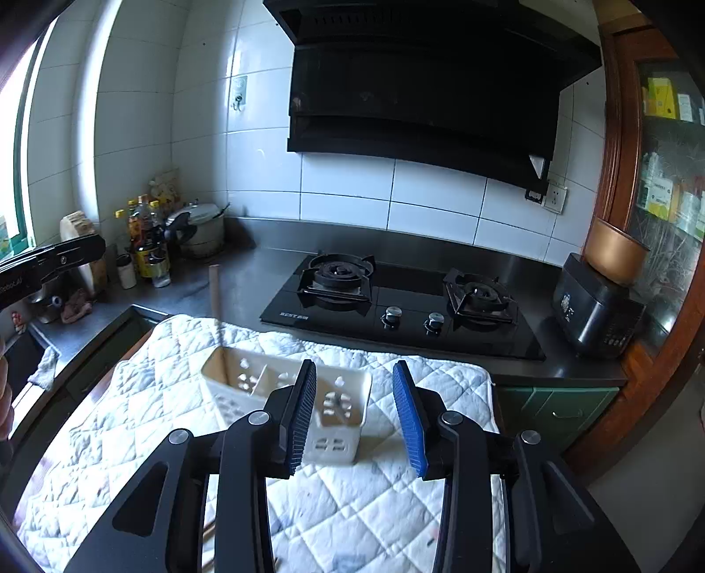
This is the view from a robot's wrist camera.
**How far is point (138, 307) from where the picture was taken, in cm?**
63 centimeters.

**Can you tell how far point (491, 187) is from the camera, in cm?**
80 centimeters.

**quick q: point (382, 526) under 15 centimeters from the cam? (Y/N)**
N.

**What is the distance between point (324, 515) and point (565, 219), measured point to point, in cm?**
117 centimeters.

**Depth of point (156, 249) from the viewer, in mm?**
695 millimeters.

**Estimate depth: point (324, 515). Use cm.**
26 centimeters.

